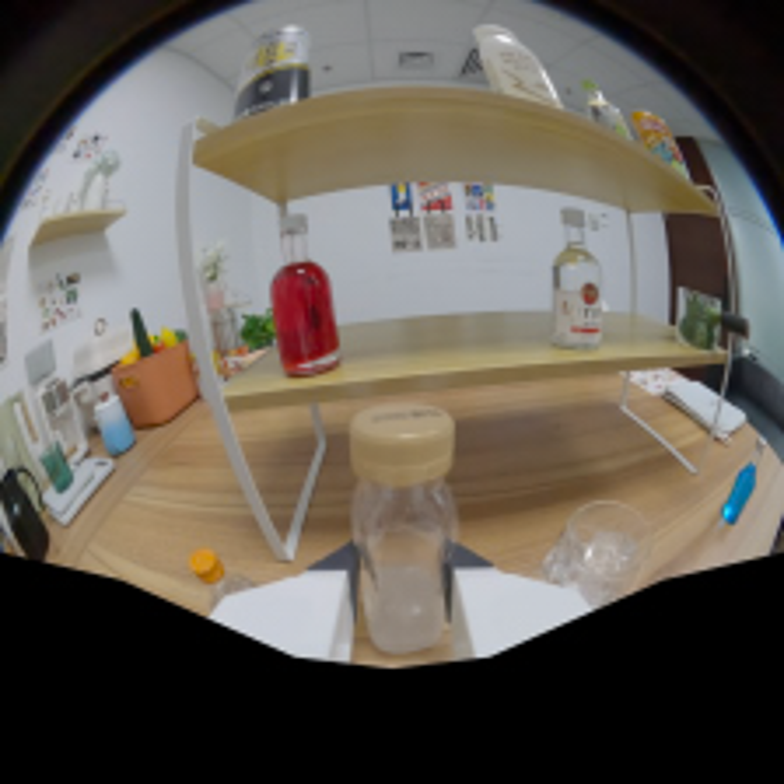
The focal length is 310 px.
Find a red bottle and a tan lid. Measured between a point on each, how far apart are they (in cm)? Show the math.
Red bottle: pixel (302, 313), depth ≈ 16.5 cm
Tan lid: pixel (397, 446), depth ≈ 8.5 cm
Offset in the image plane ≈ 8.0 cm
Depth offset = 16.5 - 8.5 = 8.0 cm
Straight-line distance = √(offset in the image plane² + depth offset²) = √(8.0² + 8.0²) = 11.3 cm
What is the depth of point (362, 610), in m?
0.183
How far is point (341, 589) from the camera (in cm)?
8.1
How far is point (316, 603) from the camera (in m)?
0.071
